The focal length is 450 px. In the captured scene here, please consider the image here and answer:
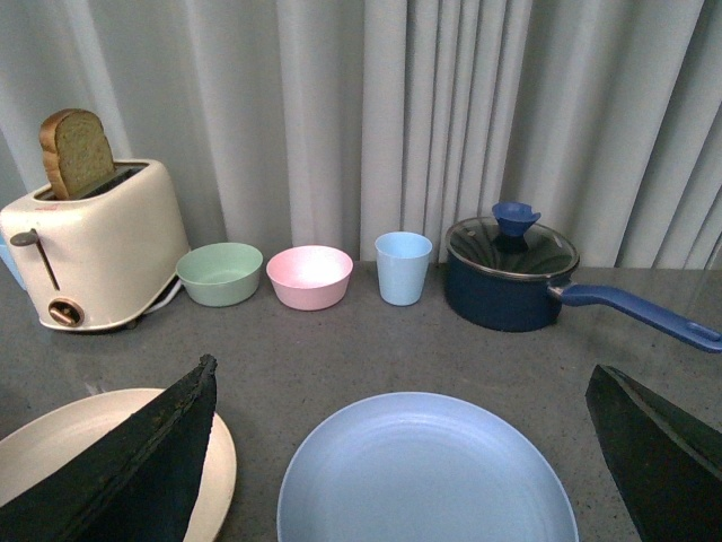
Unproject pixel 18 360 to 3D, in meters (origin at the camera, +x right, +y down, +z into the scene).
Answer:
(-0.395, 0.097, 0.512)

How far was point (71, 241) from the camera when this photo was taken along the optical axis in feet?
1.556

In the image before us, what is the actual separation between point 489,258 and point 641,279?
0.303 meters

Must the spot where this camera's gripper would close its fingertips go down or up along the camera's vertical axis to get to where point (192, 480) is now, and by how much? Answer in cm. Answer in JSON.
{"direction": "down", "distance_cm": 1.8}

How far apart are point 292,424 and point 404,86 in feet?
1.399

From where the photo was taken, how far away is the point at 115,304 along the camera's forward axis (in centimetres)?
52.6

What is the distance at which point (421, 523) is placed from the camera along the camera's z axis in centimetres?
34.7

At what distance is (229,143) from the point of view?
620 millimetres

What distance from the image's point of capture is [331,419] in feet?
1.308

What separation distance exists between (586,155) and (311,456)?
553mm

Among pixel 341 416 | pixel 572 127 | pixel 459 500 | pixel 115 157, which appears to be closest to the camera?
pixel 459 500

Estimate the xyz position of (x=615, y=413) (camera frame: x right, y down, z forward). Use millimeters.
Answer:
(51, 28, 90)

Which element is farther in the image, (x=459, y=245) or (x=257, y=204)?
(x=257, y=204)

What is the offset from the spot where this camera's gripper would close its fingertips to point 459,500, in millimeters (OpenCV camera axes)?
(72, 160, 262)

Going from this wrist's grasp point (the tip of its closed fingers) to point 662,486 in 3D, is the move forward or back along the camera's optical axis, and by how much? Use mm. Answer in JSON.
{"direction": "back", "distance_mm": 22}

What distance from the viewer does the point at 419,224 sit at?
67.6 cm

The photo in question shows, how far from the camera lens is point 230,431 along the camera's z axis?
428 millimetres

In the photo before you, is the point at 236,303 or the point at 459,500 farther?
the point at 236,303

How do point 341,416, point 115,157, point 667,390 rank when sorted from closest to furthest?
1. point 341,416
2. point 667,390
3. point 115,157

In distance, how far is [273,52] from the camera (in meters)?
0.585

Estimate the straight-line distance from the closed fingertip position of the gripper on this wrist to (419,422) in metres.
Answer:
0.345

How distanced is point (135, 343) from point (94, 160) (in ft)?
0.792

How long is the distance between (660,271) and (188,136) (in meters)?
0.752

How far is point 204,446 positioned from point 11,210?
52.5cm

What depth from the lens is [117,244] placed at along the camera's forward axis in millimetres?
515

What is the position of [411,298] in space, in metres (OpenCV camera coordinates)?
(0.067, 0.030, 0.607)

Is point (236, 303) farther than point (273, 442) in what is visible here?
Yes
